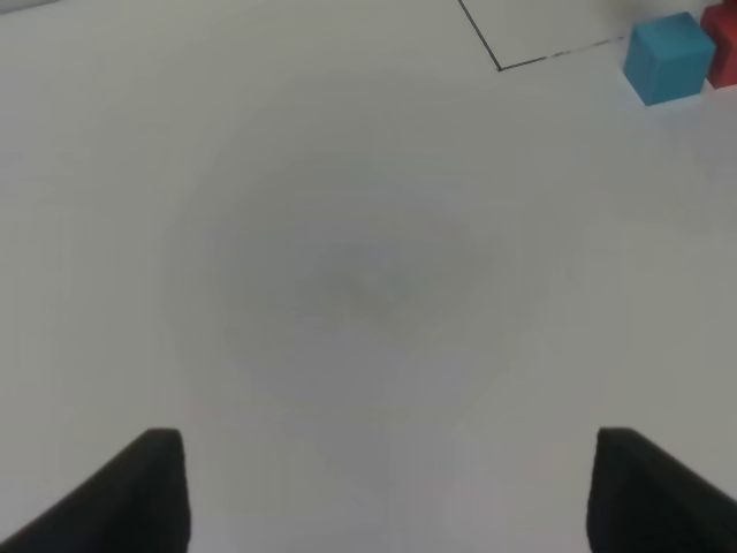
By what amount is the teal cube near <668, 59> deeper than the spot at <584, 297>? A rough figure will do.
59 mm
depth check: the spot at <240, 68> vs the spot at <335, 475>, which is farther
the spot at <240, 68>
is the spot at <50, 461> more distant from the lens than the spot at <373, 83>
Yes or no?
no
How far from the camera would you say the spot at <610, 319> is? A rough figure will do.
354 mm
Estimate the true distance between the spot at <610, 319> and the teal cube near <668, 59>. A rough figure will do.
176 mm
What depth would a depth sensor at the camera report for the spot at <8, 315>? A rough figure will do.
383 mm
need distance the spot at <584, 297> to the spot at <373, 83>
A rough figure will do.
214 mm
